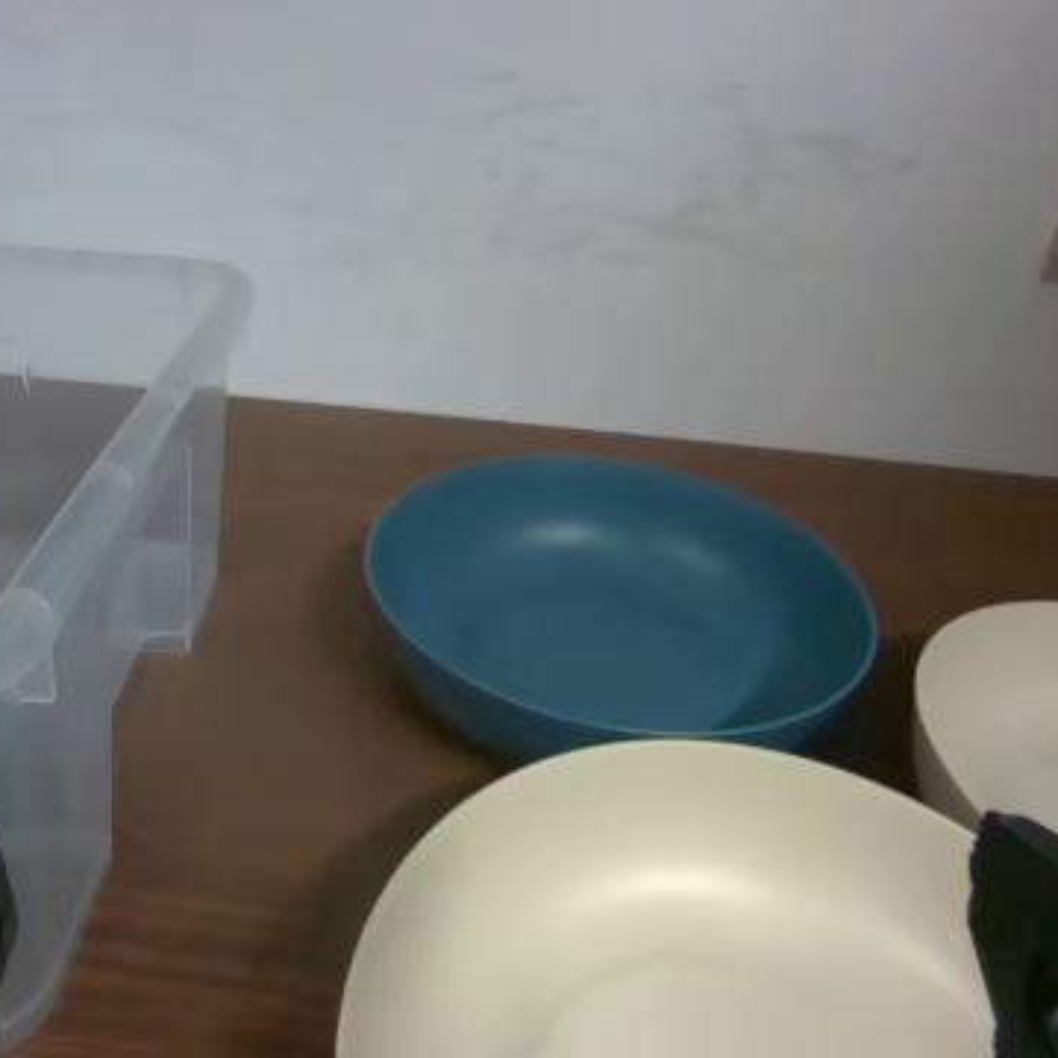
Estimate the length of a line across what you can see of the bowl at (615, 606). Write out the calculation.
True size ≈ 19.3 cm
Opposite edges: (384, 611), (866, 595)
Size in pixels = sqrt((866 - 384)^2 + (611 - 595)^2) = 482 px
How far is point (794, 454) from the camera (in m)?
0.622
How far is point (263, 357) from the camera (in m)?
0.617
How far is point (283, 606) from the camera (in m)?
0.422
